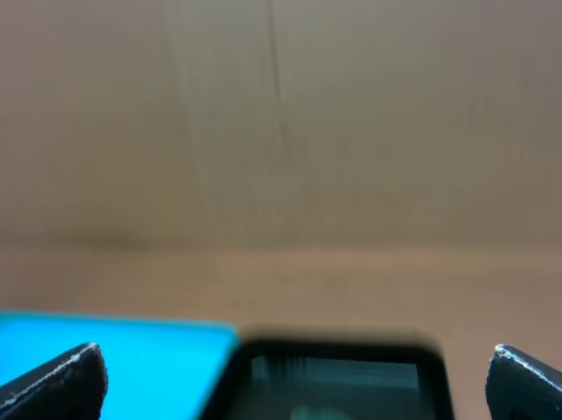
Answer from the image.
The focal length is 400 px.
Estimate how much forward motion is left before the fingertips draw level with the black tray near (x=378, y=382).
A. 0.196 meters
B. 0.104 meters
A
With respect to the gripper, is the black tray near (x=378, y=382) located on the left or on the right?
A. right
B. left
A
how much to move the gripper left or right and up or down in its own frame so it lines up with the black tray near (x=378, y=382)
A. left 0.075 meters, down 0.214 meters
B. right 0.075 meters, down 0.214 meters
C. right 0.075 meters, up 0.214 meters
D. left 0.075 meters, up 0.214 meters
B
